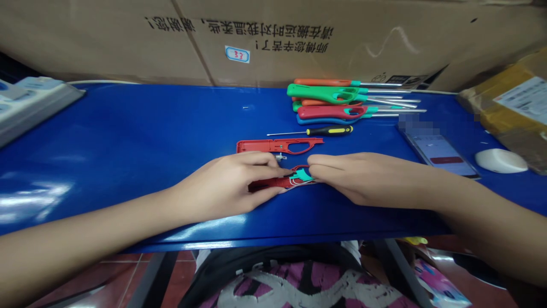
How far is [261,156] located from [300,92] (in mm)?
183

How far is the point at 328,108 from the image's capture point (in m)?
0.259

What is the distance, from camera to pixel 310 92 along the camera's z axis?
25.1cm

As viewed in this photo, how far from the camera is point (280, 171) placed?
173 mm

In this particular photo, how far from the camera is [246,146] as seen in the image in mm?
236

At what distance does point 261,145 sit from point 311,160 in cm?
10.1

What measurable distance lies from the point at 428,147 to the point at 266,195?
0.314m

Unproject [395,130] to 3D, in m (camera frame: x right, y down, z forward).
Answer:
(0.244, -0.065, 0.285)

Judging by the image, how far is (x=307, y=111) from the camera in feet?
0.818

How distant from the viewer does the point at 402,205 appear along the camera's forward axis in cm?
13.7

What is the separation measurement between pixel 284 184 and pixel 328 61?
1.072ft

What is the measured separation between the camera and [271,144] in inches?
9.38

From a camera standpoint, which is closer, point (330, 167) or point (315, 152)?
point (330, 167)

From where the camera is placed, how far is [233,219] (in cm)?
17.7

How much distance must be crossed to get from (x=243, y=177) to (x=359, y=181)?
0.110m

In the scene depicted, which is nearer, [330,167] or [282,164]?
[330,167]

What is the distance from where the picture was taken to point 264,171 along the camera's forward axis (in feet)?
0.490

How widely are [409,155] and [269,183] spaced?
0.270m

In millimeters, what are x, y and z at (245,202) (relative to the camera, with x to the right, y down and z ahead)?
(-34, 68, 145)

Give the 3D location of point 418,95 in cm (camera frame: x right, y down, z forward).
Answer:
(37.2, -20.6, 36.4)
